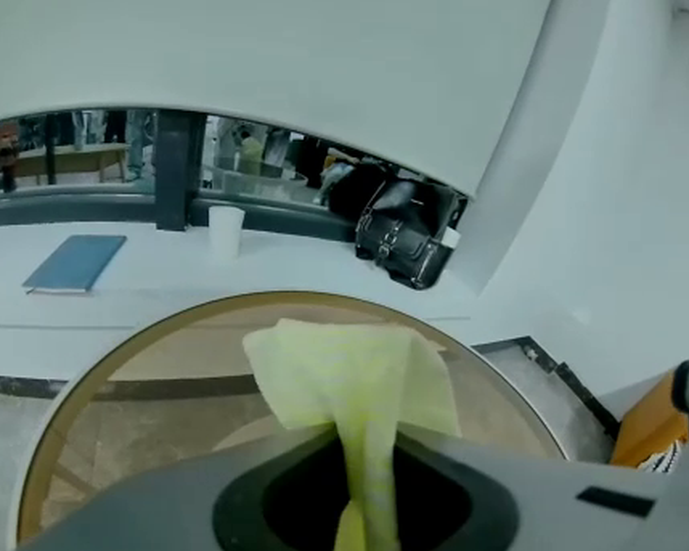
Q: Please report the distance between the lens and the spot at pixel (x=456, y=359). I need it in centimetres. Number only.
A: 37.3
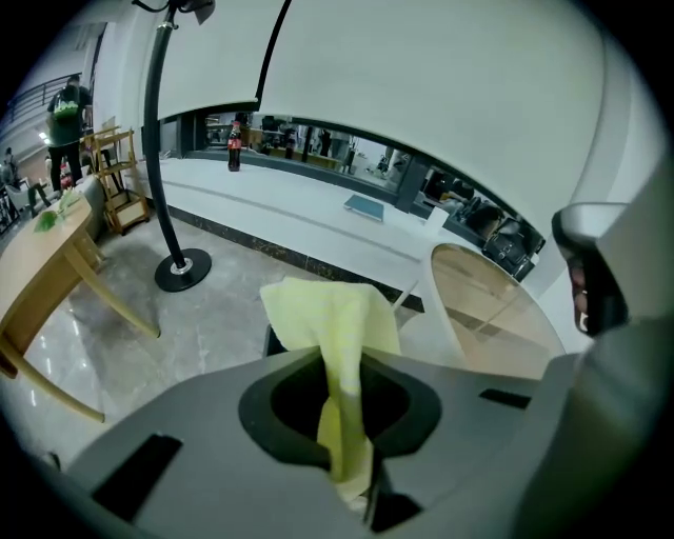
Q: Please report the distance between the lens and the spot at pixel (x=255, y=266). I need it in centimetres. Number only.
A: 73.9
